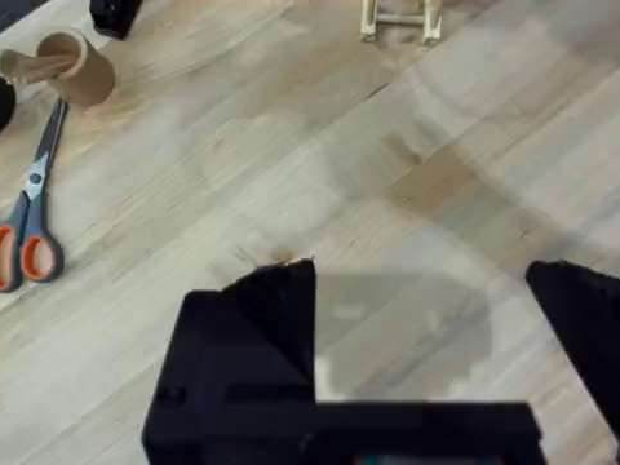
depth of point [318, 222]
approximately 48.0 centimeters
What distance separates point [246, 252] from the camera?
approximately 47.9 centimeters
Checking: how far is point [607, 158] from my camera right now?
approximately 47.5 centimeters
